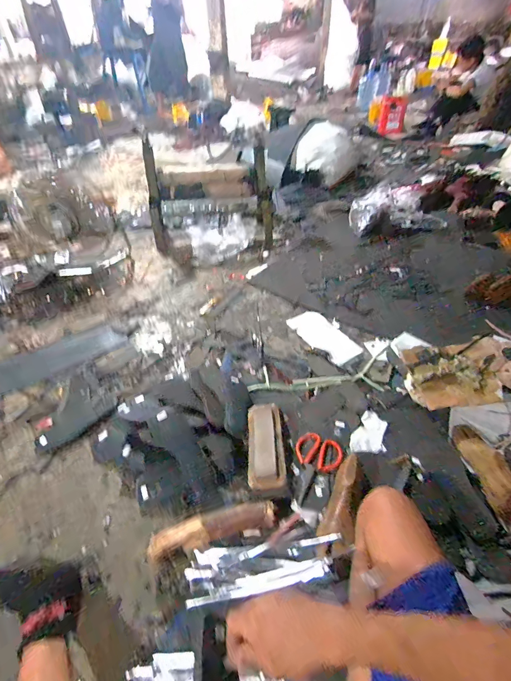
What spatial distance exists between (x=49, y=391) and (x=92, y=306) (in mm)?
479

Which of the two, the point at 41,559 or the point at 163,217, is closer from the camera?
the point at 41,559

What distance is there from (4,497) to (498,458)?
3.940 ft

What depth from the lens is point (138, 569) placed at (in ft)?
2.31

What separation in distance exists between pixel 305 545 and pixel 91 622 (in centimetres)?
42.6

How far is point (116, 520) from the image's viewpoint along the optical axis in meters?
0.79

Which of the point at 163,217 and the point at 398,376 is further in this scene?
the point at 163,217

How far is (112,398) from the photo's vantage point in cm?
105.4

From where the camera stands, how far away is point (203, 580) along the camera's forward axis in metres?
0.68

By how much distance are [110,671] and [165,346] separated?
0.84m

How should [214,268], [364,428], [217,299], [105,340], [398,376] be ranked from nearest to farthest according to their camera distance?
[364,428] < [398,376] < [105,340] < [217,299] < [214,268]

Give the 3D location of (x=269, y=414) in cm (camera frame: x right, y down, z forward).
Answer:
(3.6, 19.6, 89.6)

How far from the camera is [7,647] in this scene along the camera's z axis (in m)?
0.62

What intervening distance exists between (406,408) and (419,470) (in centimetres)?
20.7

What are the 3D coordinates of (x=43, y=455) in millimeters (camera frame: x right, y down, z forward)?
(-583, 316, 930)

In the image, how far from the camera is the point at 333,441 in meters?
0.89

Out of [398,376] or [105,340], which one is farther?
[105,340]

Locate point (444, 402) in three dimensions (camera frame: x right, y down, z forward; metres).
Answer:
(0.530, 0.172, 0.946)

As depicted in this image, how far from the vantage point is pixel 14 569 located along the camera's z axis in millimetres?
689

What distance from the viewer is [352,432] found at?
3.058 feet

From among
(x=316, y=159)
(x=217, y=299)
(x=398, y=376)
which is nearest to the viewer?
(x=398, y=376)

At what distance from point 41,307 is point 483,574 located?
5.558 feet

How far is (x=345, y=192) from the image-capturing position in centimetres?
220.3
